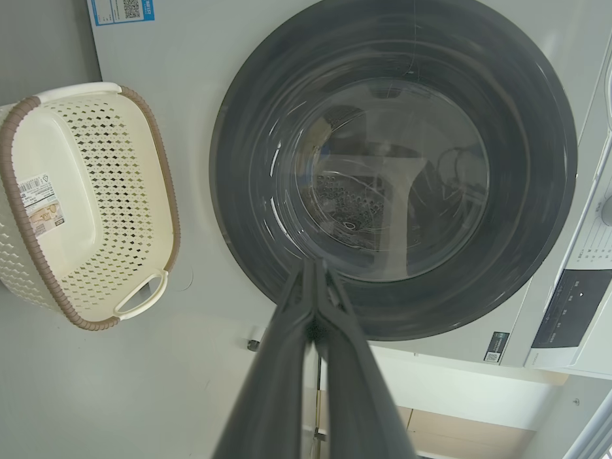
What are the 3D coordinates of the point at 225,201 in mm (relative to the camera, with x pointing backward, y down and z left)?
(-476, -41, 120)

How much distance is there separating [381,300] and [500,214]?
0.215 metres

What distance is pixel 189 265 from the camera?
57.8 cm

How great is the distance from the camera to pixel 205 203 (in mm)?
523

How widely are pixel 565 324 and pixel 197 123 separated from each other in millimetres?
612

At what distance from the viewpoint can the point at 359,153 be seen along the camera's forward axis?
47.3cm

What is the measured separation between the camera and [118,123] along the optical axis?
0.435m

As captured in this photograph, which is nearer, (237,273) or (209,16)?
(209,16)

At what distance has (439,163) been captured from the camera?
1.464 ft

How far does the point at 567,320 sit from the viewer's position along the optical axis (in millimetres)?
447

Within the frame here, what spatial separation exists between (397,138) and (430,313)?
26.4cm

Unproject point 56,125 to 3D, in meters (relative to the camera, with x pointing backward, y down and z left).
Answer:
(-0.432, -0.144, 0.344)

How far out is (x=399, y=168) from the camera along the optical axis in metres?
0.471

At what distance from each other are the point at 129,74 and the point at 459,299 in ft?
1.923

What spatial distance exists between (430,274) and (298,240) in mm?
214

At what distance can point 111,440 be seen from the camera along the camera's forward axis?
0.659m

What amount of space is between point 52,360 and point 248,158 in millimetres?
453

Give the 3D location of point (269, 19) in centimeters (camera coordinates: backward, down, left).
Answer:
(-40.2, -27.1, 4.7)

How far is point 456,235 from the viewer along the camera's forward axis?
467 mm
